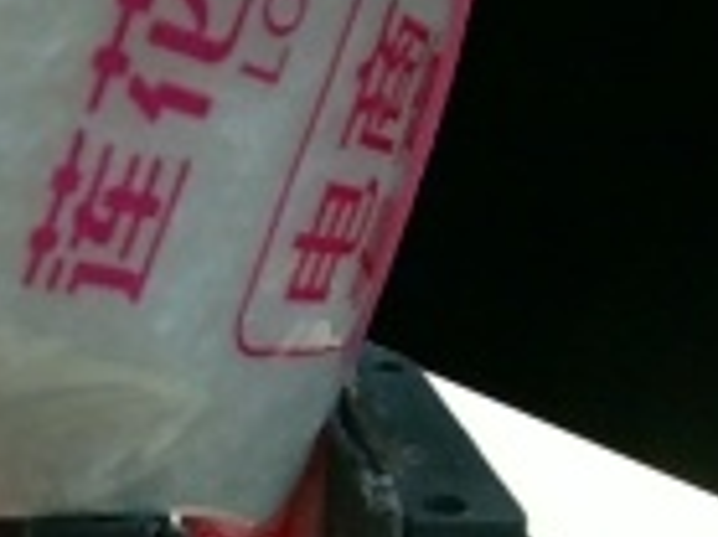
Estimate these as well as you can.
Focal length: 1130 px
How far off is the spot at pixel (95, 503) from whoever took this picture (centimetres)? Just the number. 7.7
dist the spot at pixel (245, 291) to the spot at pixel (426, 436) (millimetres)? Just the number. 22
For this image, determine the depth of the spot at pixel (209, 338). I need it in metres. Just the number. 0.075
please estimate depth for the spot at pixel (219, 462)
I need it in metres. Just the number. 0.080
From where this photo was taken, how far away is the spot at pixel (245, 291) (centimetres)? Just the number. 7.6
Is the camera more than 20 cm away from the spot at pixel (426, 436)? no
